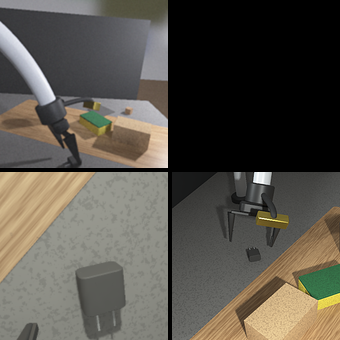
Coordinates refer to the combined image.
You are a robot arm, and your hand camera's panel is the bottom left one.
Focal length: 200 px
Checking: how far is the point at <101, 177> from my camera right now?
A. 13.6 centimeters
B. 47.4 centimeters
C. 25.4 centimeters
A.
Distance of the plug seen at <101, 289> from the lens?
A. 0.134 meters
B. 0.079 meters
A.
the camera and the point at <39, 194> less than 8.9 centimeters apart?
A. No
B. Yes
A.
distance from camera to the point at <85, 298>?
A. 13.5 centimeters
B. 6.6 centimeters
A.
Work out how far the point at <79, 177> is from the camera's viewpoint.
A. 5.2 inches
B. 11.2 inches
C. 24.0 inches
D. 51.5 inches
A.
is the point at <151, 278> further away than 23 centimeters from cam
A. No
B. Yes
A.
